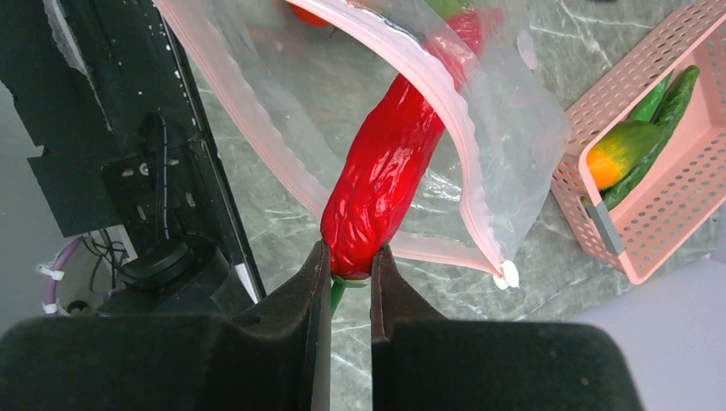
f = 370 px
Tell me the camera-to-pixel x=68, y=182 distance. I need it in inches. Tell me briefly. The camera is 11.4 inches from pixel x=68, y=182.
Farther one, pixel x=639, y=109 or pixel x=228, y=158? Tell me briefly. The more distant is pixel x=639, y=109.
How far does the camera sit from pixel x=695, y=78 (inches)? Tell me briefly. I'd estimate 18.3 inches.
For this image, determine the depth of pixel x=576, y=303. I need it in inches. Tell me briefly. It's roughly 21.1 inches from the lens.
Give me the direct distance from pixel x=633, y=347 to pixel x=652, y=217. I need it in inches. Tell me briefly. Somewhere around 6.9 inches.
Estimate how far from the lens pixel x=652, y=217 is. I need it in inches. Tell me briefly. Close to 19.1 inches.
